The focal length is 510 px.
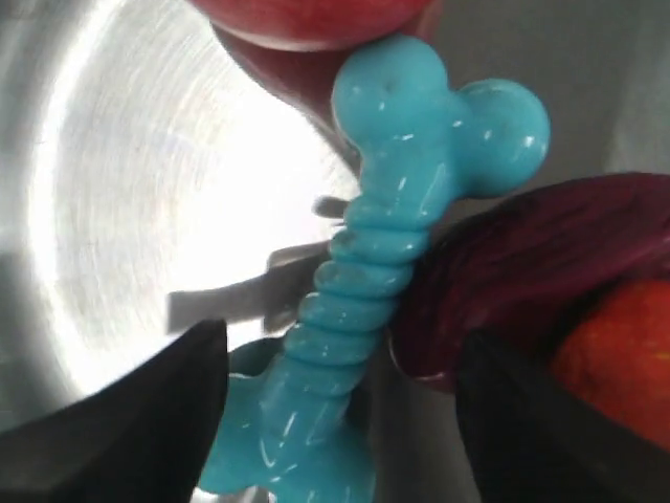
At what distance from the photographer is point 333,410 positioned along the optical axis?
13.1 centimetres

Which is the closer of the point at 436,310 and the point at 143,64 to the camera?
the point at 436,310

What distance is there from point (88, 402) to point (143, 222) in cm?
8.8

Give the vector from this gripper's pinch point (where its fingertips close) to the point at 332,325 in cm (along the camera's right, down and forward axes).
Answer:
(-0.2, -1.0, 0.9)

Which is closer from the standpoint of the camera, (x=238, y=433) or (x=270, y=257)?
(x=238, y=433)

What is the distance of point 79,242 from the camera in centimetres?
15.7

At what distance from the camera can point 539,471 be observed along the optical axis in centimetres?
7.9

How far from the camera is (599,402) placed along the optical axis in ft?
0.35

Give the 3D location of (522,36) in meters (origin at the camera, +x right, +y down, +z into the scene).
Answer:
(0.054, -0.055, 0.149)

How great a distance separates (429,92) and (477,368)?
0.06 metres

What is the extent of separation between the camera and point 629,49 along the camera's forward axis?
14.8 cm

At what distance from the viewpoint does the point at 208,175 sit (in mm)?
157

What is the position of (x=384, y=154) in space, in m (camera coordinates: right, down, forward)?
(0.012, -0.017, 0.119)

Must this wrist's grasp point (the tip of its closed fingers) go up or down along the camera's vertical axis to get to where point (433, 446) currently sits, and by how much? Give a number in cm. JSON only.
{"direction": "down", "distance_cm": 3.2}

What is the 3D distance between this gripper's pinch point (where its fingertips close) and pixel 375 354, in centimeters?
3.8

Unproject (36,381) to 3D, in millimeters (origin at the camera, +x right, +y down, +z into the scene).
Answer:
(-87, 44, 151)

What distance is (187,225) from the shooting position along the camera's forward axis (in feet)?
0.52

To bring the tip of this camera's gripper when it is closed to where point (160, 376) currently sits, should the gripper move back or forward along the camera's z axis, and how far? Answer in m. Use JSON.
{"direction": "back", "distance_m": 0.033}

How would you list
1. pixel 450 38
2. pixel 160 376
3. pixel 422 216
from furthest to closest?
pixel 450 38 → pixel 422 216 → pixel 160 376

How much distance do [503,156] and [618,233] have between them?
3.0cm

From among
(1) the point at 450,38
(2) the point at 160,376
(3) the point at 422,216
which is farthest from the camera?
(1) the point at 450,38

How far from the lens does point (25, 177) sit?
0.492ft

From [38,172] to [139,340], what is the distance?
0.189 ft

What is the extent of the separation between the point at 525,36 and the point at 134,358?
15.0cm

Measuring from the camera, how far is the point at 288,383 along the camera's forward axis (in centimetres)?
13.1

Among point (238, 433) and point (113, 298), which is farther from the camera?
point (113, 298)

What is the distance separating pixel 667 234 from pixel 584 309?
23 millimetres
